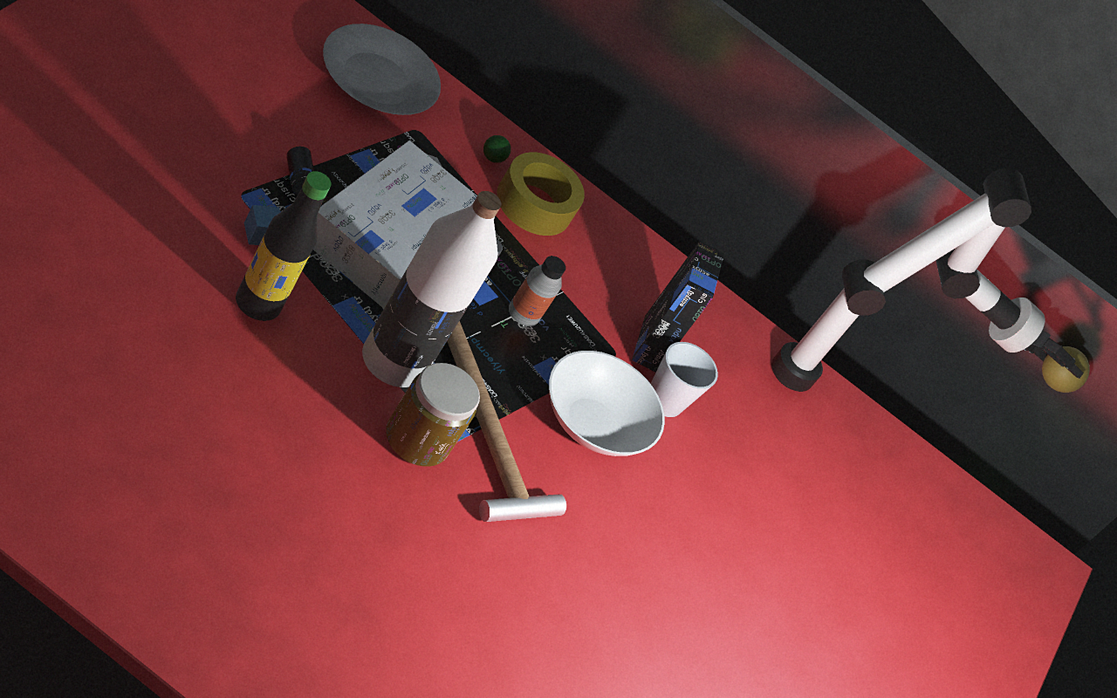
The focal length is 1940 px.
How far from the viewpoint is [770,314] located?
3049 mm

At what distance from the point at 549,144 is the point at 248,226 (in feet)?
2.335

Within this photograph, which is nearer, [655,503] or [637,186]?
[655,503]

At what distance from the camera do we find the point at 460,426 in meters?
2.334

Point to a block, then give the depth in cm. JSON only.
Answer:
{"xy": [258, 222], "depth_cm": 247.6}

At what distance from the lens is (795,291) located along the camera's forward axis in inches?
118.23

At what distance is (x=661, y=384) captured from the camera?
8.498ft

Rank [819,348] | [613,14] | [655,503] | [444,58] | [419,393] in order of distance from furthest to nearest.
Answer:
[444,58] > [613,14] > [819,348] > [655,503] > [419,393]

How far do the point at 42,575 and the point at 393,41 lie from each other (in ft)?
3.543

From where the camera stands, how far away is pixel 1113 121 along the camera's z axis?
16.059ft

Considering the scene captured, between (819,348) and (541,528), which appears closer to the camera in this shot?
(541,528)

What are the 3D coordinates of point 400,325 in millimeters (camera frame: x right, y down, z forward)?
(-193, -29, 2381)

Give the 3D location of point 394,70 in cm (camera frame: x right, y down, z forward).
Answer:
(-23.9, -40.6, 282.5)

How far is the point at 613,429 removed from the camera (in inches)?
100.93

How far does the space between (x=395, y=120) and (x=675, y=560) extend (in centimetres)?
76.4

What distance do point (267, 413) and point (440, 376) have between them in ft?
0.698

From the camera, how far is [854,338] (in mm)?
2997

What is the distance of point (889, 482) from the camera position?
2.737 m

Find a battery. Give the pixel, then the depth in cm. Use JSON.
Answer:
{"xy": [298, 167], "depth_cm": 257.9}
